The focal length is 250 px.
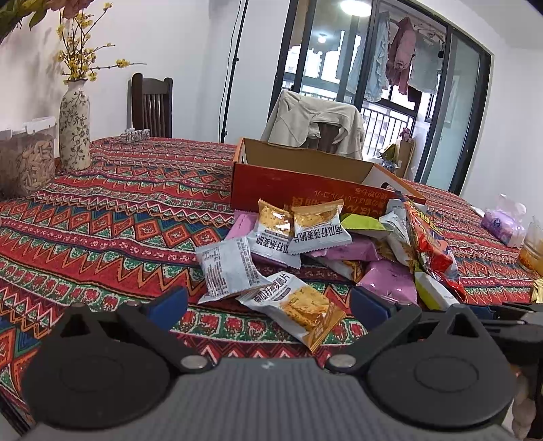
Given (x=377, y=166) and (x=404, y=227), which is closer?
(x=404, y=227)

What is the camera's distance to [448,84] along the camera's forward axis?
5.935 ft

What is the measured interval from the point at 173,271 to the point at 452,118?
338.6cm

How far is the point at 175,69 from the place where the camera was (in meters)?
1.133

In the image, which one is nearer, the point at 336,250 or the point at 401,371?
the point at 401,371

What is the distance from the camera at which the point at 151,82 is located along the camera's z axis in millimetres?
862

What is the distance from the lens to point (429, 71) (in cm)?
229.3

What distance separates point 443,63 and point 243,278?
2.928 m

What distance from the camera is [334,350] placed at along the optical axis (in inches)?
7.17

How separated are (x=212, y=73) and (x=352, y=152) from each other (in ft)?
4.171

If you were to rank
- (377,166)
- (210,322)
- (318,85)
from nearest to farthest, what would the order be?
(210,322) → (377,166) → (318,85)

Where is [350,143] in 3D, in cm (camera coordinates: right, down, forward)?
(43.0, -44.0, 125.8)

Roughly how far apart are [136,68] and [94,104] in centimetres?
29.3

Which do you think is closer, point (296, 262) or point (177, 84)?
point (296, 262)

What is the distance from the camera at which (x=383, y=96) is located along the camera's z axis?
10.988ft

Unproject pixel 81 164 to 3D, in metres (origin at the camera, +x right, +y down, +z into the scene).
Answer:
(-0.388, -0.128, 0.410)

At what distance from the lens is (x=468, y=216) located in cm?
62.7

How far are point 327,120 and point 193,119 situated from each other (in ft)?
3.449

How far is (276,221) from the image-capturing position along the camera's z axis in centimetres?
28.3

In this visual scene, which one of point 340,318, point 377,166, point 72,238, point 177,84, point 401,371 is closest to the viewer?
point 401,371

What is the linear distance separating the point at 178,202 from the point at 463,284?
44.8 cm

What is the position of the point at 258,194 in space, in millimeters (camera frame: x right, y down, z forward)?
(-15, -44, 358)

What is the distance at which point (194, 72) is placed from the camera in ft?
4.861
